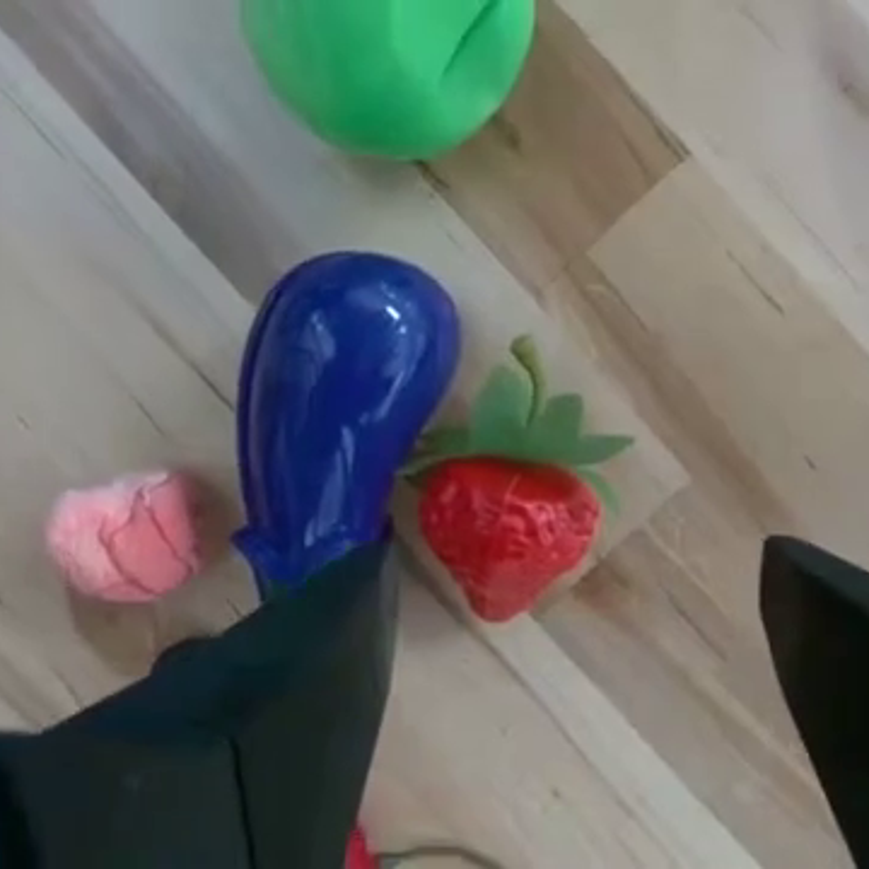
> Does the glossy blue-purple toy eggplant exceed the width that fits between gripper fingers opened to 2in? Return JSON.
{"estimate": false}
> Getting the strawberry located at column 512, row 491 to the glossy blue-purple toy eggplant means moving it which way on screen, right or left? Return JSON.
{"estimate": "left"}
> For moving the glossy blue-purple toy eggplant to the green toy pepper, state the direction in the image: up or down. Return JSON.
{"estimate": "up"}
